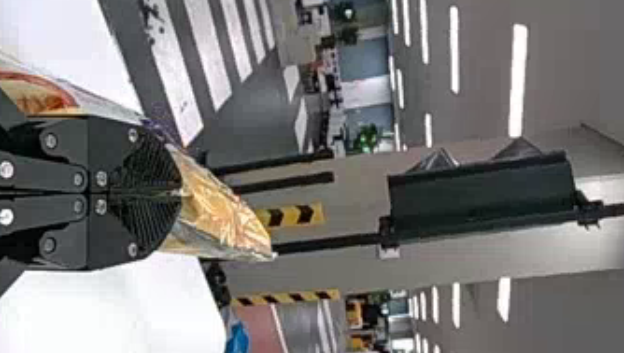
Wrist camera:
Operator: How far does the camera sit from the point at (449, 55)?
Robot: 656 cm
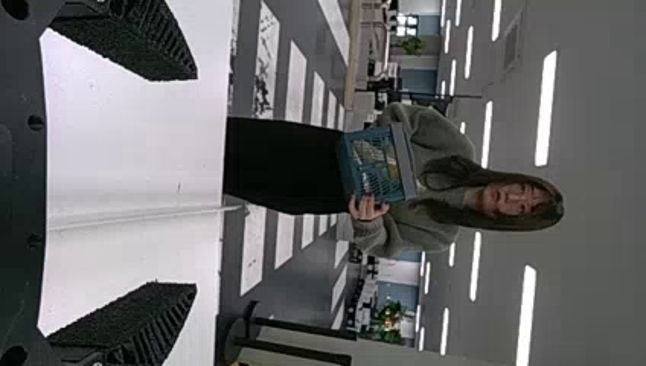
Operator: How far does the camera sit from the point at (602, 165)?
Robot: 264 cm
